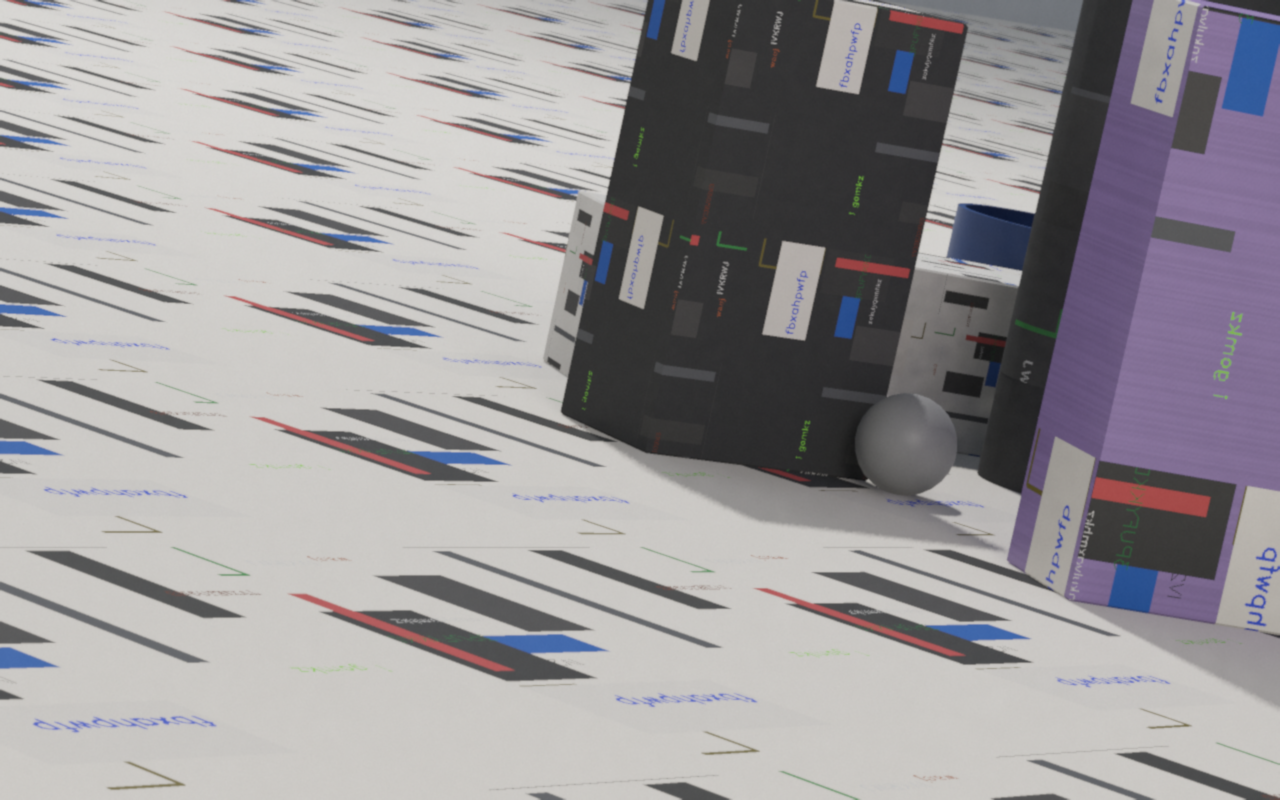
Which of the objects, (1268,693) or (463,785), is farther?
(1268,693)

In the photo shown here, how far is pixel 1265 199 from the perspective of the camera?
1518 mm

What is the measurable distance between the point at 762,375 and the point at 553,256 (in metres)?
0.574

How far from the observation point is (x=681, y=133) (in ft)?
5.432

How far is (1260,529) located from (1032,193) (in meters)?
1.800

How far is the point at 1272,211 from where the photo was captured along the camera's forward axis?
4.984 ft

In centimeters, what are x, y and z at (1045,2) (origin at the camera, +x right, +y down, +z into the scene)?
(56.7, -55.6, 664.6)

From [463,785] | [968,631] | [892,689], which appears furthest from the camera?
[968,631]

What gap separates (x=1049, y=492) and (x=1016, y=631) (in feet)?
0.389

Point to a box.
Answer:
[762, 228]

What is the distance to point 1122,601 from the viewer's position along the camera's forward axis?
5.019 feet

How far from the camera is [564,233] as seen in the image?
7.717 feet

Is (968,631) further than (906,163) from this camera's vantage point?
No

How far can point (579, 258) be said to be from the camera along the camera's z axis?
1819mm

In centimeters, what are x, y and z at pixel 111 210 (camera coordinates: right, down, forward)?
(-22.7, -8.1, 203.7)

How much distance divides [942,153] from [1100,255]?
2.005 m

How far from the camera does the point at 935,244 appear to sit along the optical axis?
108.07 inches

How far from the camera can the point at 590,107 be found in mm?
3244
